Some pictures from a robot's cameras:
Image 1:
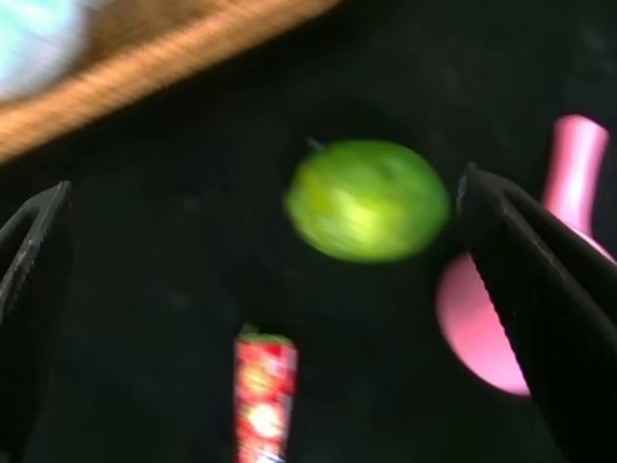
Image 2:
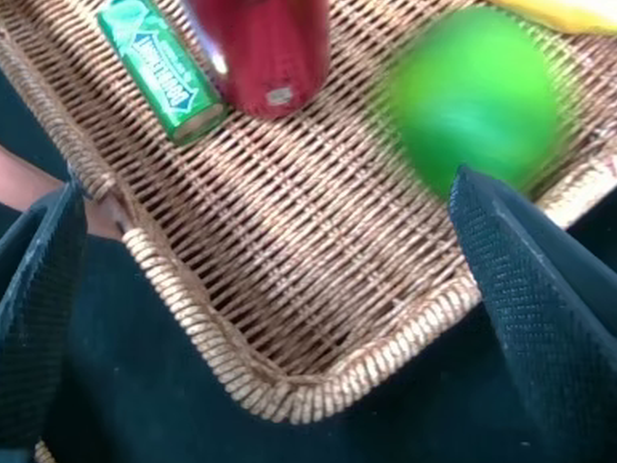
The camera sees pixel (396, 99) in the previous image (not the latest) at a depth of 0.317 metres.
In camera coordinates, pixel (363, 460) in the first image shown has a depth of 0.335 metres.
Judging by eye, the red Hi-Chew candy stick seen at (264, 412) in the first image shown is 0.300 metres from the camera.
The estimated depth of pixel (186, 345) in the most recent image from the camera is 0.219 metres.
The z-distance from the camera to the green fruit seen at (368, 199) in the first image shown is 0.259 metres.
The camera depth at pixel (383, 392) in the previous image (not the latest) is 0.334 metres.
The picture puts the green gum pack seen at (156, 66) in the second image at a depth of 0.218 metres.
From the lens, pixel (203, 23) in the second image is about 0.173 metres away.
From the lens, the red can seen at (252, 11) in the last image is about 0.163 metres away.
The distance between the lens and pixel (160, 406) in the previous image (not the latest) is 0.302 metres.
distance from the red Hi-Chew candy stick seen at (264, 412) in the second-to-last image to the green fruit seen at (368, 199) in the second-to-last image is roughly 0.137 metres
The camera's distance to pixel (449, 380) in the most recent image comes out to 0.222 metres.
